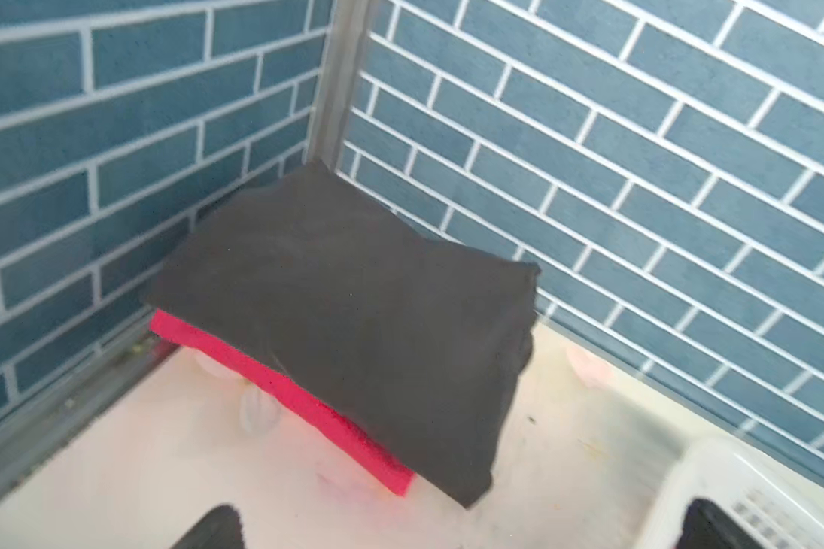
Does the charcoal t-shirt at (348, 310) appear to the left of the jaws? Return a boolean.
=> True
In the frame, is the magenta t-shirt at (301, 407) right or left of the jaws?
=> Left.
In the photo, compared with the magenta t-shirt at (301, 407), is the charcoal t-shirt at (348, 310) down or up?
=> Up.
